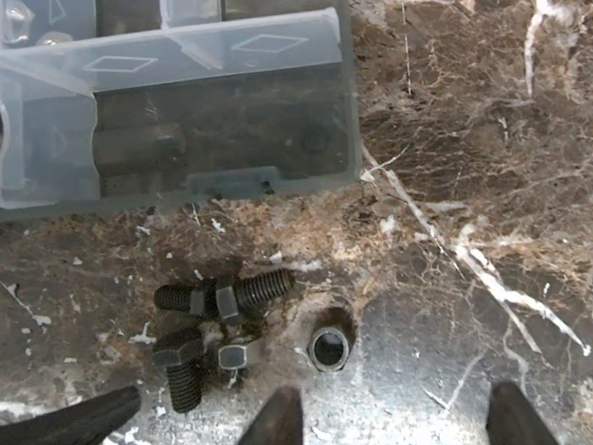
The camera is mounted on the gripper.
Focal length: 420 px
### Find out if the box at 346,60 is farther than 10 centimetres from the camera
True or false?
true

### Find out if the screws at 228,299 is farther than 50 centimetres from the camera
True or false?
false

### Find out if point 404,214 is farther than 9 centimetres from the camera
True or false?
true

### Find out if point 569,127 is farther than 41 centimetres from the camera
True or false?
false

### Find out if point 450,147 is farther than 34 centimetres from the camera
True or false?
false

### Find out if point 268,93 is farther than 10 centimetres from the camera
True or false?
true

